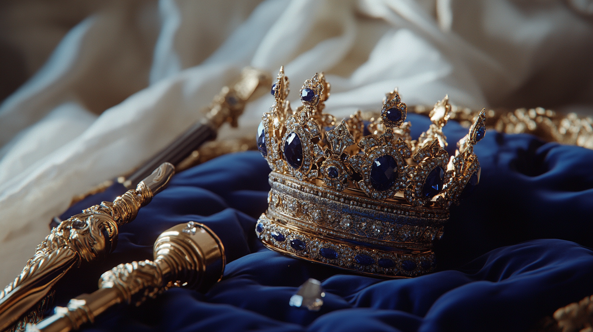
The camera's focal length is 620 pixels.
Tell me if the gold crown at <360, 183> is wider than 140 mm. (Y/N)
Y
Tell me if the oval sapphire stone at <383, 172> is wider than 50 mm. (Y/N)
N
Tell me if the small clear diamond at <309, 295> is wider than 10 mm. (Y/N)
Y
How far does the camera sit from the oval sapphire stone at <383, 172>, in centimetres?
53.9 cm
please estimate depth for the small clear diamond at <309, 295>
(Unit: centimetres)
48.5 cm
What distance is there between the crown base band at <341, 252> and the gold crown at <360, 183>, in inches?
2.5 in
